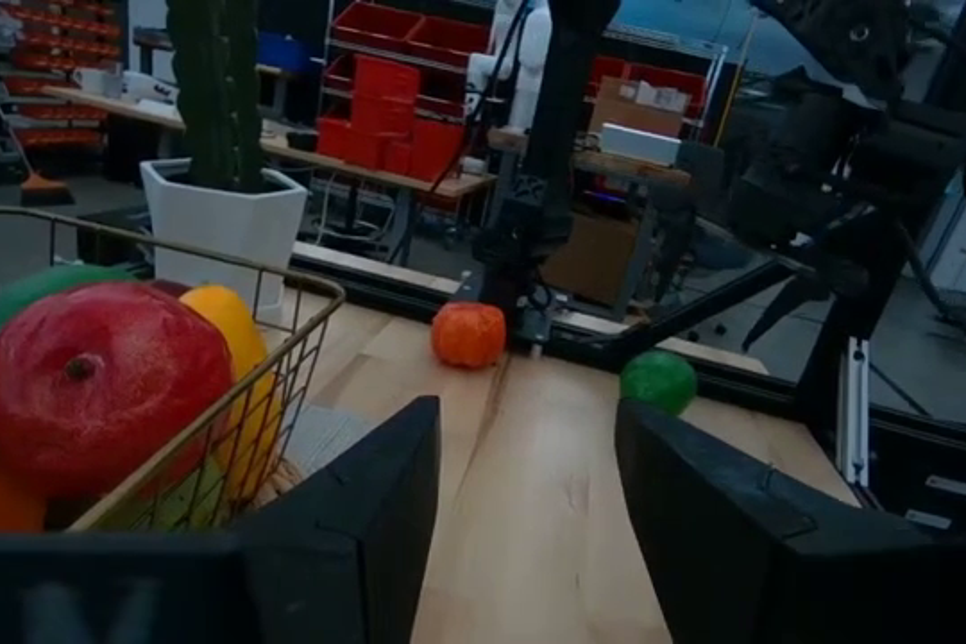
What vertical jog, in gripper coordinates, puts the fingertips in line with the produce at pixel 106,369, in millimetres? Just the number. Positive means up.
-27
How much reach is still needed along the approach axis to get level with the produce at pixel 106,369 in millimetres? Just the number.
87
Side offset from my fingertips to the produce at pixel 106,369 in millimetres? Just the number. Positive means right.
-143
